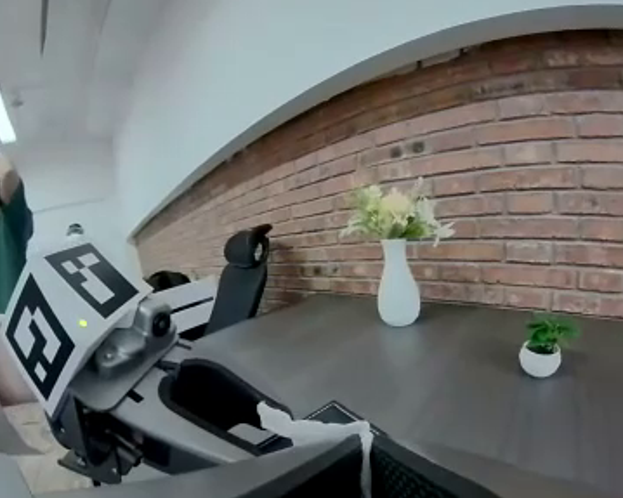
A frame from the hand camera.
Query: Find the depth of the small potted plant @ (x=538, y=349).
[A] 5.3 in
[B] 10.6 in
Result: B
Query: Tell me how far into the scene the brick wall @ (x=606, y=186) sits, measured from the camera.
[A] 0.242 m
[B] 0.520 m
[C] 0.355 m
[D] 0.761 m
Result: C
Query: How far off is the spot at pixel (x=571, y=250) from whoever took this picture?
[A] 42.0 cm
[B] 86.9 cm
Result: A
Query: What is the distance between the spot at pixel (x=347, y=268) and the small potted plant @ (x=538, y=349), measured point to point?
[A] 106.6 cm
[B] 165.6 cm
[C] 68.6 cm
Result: C
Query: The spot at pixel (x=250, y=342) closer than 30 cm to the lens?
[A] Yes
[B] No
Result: B
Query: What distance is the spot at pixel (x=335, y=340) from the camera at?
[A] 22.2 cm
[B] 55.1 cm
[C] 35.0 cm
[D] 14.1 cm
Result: B
